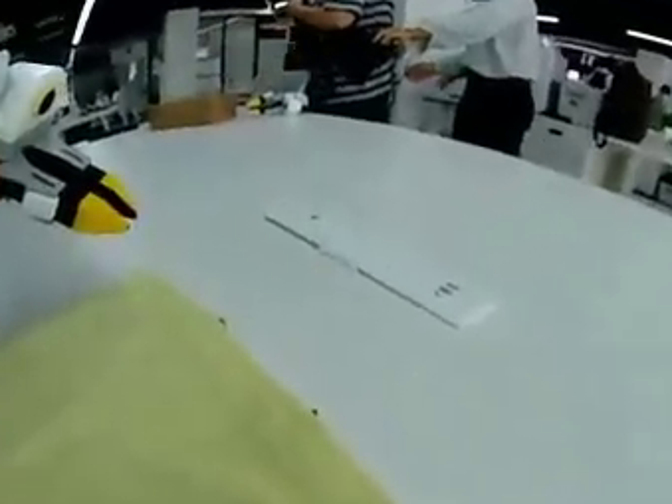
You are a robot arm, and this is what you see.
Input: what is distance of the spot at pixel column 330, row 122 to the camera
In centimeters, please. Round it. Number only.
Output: 122
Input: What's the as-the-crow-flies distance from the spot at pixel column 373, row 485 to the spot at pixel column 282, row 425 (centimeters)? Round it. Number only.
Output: 6
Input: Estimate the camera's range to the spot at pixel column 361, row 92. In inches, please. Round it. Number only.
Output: 58
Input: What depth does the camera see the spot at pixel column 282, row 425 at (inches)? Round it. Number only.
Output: 8
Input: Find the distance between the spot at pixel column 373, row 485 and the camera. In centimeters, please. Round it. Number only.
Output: 17
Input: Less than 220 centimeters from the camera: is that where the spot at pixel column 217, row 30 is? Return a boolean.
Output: False
